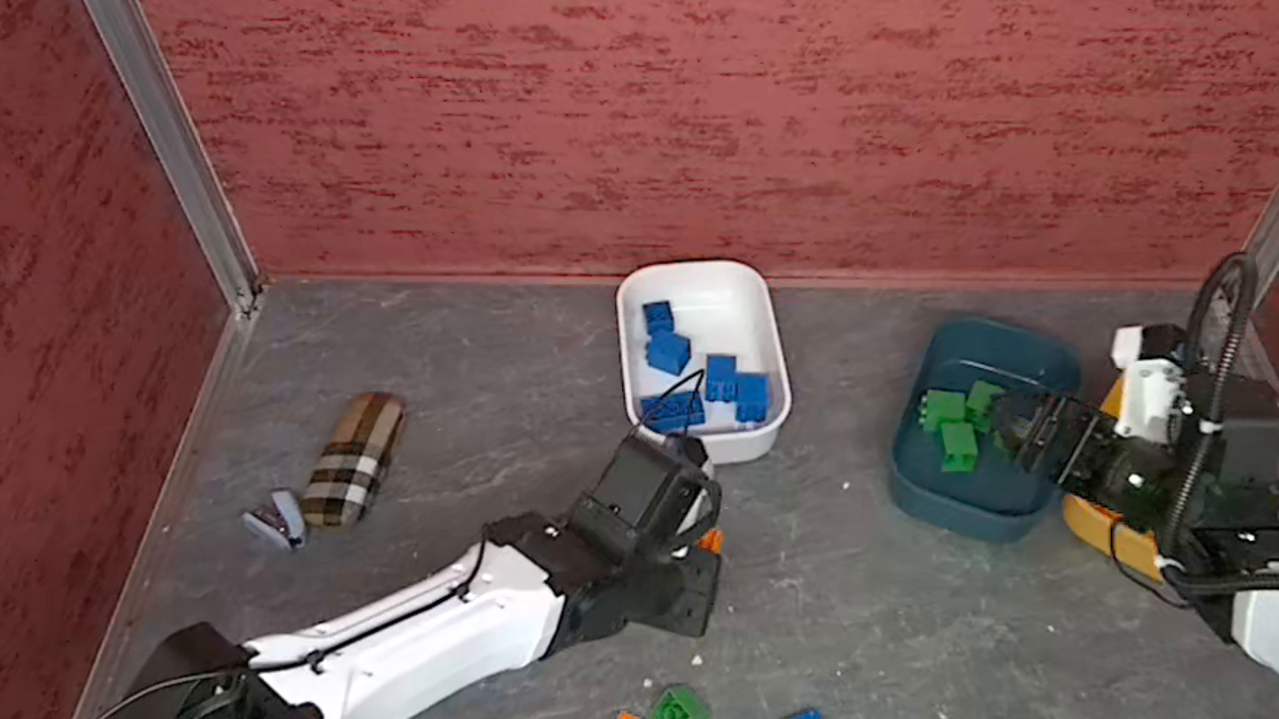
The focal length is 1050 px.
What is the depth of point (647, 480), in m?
0.69
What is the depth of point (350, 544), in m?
1.02
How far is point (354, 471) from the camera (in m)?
1.03
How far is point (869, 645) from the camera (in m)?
0.96
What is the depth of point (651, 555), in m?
0.76
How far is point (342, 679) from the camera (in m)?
0.49
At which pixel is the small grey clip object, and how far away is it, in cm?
(280, 525), 100.9 cm
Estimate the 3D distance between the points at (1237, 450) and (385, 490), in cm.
76.7
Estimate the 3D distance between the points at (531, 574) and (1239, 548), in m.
0.43
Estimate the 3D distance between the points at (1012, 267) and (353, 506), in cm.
79.6
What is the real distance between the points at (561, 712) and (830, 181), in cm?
62.1
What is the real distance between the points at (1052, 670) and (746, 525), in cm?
30.9
